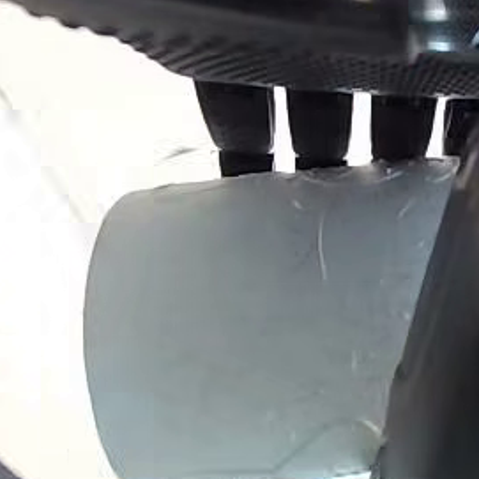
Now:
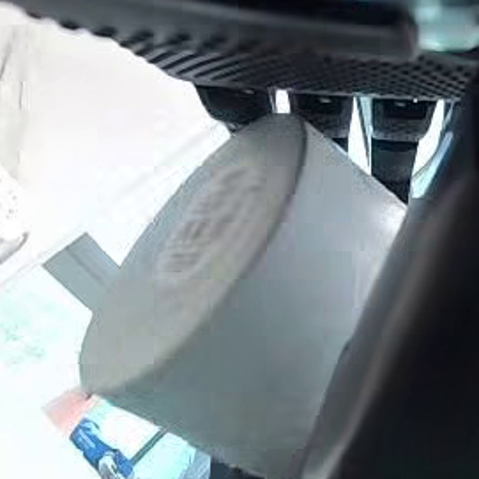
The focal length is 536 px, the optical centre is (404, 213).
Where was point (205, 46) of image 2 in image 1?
on the gripper
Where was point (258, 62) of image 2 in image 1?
on the gripper
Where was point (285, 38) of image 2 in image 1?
on the gripper
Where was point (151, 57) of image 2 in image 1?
on the gripper
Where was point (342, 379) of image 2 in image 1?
on the gripper
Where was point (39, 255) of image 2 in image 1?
hidden
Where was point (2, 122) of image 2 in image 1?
hidden
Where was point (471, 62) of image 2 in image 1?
on the gripper
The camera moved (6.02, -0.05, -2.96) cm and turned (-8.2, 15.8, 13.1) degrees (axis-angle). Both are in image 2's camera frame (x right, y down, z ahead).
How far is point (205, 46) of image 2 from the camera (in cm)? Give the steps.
Match in image 1: it moves with the camera, so can't triangulate
Depth ≈ 6.9 cm
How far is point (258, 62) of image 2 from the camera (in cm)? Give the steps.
Match in image 1: it moves with the camera, so can't triangulate
Depth ≈ 7.4 cm
